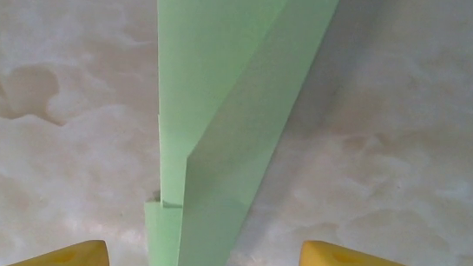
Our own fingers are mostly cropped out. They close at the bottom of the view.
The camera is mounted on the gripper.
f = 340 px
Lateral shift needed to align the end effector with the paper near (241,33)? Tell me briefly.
Close to 1.6 cm to the right.
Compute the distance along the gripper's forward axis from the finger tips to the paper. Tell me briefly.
Estimated 7.8 cm.
